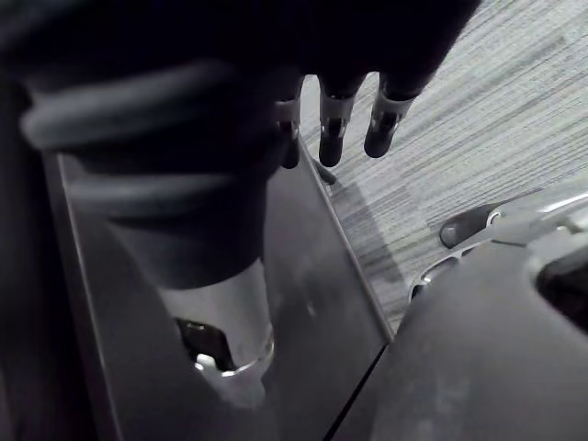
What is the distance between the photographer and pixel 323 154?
185 millimetres

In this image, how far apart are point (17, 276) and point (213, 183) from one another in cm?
10.1

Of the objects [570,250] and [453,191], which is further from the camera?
[453,191]

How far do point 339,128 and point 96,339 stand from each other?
154 mm

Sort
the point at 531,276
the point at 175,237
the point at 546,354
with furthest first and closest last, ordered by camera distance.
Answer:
the point at 531,276, the point at 546,354, the point at 175,237

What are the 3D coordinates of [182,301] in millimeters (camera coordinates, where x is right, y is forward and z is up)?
(-30, 79, -20)

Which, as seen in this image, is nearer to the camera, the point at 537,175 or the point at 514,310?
the point at 514,310

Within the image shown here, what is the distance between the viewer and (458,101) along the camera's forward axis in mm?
600

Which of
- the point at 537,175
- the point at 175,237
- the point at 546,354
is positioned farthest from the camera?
the point at 537,175

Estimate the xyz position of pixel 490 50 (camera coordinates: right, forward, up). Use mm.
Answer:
(428, 575, 379)

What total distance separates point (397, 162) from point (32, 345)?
0.693 m

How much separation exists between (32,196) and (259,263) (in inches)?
4.45

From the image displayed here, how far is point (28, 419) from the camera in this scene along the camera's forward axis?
8.9 cm

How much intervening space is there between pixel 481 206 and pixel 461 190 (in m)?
0.050

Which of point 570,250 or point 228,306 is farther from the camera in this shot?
point 570,250

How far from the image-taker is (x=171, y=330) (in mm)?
128

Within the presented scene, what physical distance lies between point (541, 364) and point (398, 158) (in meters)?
0.629

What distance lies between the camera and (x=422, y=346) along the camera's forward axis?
0.132m

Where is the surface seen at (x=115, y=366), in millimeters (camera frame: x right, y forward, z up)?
(-73, 117, -57)

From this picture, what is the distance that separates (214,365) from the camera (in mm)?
91

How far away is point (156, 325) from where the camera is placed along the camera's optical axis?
128 millimetres

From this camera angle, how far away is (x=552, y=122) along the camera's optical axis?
51.8 cm

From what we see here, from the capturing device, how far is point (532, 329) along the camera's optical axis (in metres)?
0.107
